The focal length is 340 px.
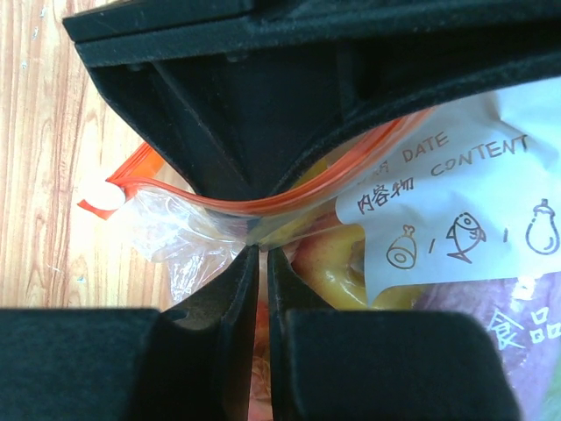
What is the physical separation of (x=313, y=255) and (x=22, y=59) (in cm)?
17.3

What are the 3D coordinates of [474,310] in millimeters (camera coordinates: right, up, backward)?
(52, -27, -90)

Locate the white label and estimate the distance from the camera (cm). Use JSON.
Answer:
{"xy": [456, 202], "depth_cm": 8.3}

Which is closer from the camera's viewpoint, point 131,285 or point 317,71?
point 317,71

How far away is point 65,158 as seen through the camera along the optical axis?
178mm

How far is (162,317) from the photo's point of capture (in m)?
0.039

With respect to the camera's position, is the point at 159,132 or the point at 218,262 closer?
the point at 159,132

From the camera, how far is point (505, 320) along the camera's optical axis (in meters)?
0.087

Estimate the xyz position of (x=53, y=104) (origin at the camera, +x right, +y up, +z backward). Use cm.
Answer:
(-11.5, 5.3, -17.3)

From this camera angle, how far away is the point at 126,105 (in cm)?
9.0

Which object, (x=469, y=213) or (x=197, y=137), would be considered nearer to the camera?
(x=469, y=213)

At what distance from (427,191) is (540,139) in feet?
0.085

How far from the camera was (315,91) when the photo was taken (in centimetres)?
7.2

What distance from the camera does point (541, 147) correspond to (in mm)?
74

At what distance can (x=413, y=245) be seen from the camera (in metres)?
0.101

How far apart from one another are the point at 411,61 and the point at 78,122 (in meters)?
0.175

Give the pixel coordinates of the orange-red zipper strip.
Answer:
(315, 189)

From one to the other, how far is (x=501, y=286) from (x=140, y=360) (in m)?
0.090

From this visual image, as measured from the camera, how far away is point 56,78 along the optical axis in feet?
0.563
